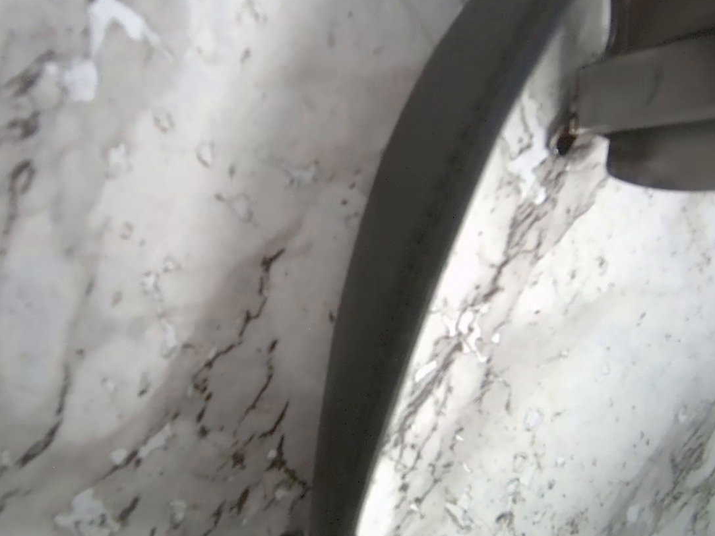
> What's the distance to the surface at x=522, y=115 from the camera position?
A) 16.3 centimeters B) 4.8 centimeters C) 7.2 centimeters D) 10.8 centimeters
D
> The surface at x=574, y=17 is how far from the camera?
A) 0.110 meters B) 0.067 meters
A
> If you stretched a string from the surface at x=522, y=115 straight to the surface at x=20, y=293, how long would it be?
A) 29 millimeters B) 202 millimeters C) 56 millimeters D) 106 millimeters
D
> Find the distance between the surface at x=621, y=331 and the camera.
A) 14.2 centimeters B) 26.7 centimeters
A
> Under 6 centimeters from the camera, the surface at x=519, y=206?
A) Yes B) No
B
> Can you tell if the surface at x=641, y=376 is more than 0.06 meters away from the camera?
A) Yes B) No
A
